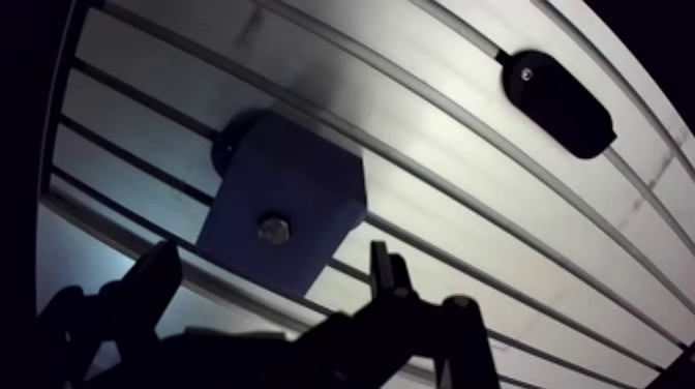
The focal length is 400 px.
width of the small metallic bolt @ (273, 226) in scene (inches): 0.7
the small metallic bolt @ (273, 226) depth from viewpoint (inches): 8.4
